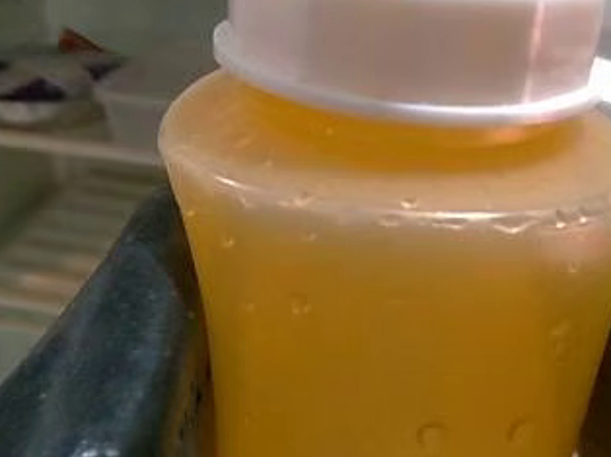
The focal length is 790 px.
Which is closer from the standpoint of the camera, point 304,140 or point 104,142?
point 304,140

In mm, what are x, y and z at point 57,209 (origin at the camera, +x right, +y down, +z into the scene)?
(-252, -21, 814)

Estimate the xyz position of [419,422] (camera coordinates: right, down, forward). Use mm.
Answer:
(10, 17, 68)

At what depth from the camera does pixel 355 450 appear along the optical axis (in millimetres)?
71

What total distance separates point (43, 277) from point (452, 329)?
0.692 meters

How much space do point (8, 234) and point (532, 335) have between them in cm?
77.2

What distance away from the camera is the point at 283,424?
72mm

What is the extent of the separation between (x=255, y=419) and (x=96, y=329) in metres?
0.018

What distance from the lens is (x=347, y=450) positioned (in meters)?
0.071

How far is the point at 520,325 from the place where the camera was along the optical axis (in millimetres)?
64

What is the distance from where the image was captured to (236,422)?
74mm

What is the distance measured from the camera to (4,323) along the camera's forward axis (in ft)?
2.210

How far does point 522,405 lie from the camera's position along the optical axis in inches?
2.72

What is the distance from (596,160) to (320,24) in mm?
27

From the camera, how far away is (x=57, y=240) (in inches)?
30.07

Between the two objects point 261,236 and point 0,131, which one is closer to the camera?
point 261,236

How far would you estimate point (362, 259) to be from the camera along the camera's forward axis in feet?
0.198

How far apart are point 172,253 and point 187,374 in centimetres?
1.2

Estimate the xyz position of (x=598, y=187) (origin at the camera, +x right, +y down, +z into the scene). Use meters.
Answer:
(0.024, -0.003, 0.064)

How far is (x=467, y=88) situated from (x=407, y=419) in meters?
0.029

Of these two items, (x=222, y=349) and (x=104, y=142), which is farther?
(x=104, y=142)
